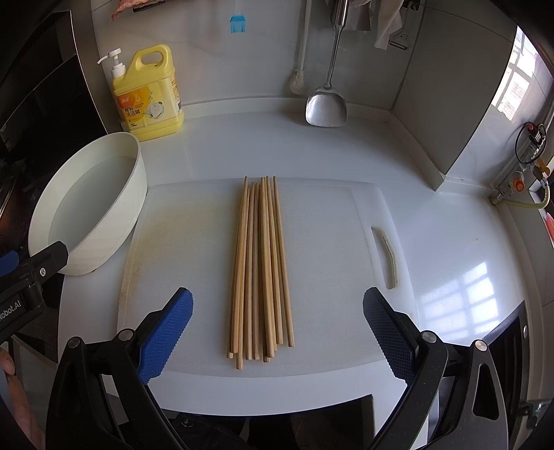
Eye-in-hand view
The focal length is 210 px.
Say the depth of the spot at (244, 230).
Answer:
That's 26.9 centimeters.
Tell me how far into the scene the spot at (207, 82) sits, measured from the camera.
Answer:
Roughly 38.1 centimeters from the viewpoint.
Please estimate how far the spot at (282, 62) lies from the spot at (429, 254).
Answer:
Around 49.0 centimeters, point to point.
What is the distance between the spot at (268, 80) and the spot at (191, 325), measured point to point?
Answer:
I get 50.7 centimeters.
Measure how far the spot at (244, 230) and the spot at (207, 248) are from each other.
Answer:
approx 5.3 centimeters
